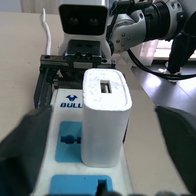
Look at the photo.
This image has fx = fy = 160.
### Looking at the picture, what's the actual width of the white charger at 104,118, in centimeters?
Roughly 2.4 centimeters

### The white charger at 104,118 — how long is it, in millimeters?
Roughly 64 millimeters

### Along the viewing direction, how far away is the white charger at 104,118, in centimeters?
Roughly 8.1 centimeters

